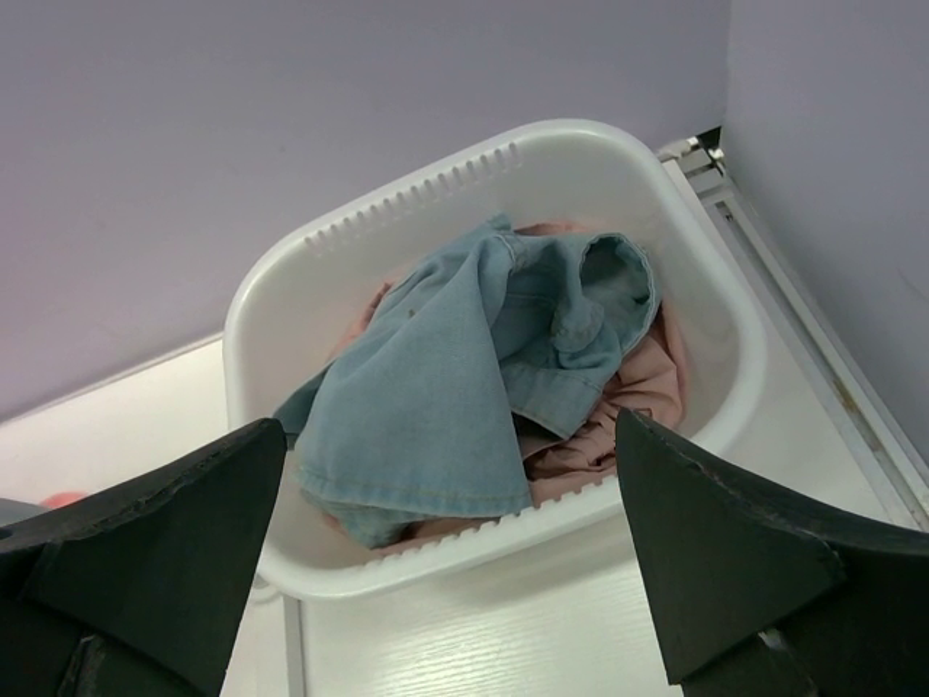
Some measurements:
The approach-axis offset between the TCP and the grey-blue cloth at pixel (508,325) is 18.3 centimetres.
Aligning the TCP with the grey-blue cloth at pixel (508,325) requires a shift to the right.
